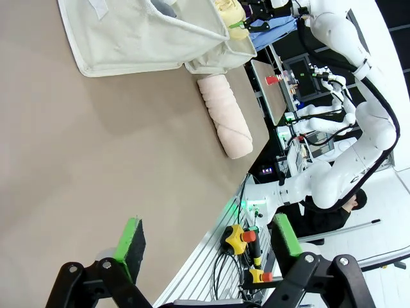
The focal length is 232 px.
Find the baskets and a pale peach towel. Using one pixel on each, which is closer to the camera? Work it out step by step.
Baskets: at (141, 38), depth ≈ 25.1 cm
Pale peach towel: at (224, 115), depth ≈ 54.8 cm
Compare the depths: 25.1 < 54.8
Closer to the camera: baskets
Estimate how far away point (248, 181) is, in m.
1.058
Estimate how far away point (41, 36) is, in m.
0.216
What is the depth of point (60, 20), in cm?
24.4
